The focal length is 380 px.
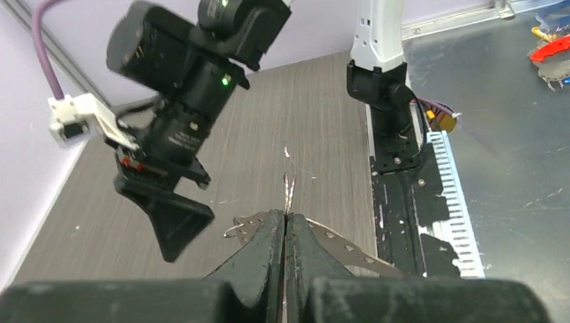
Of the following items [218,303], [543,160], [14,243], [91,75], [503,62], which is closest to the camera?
[218,303]

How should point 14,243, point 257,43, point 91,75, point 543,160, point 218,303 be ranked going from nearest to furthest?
point 218,303, point 257,43, point 543,160, point 14,243, point 91,75

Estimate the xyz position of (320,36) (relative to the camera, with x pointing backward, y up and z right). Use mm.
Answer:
(-884, 285, 82)

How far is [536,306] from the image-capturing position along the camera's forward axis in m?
0.033

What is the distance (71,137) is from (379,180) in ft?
1.436

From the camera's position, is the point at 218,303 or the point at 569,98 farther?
the point at 569,98

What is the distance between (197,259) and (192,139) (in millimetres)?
311

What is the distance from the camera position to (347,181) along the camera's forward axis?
2.077 feet

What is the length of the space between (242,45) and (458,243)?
376 mm

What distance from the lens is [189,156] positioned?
39.0 cm

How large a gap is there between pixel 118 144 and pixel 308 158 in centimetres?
38.7

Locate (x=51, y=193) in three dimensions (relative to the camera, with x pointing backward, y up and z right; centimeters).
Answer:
(-88.0, -7.5, -53.6)

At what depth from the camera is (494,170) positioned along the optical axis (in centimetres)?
55.4

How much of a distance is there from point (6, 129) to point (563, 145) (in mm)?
1036

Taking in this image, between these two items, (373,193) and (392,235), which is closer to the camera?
(392,235)

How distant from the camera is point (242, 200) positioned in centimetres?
68.0

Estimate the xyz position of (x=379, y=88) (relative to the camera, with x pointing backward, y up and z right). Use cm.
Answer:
(-55.5, 10.5, 13.7)

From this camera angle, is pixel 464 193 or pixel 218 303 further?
pixel 464 193

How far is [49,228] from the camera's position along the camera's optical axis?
2.658 feet

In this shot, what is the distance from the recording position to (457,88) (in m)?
0.683

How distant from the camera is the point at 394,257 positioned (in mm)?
520

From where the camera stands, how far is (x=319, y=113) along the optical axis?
0.766m

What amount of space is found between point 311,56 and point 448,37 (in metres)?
0.300
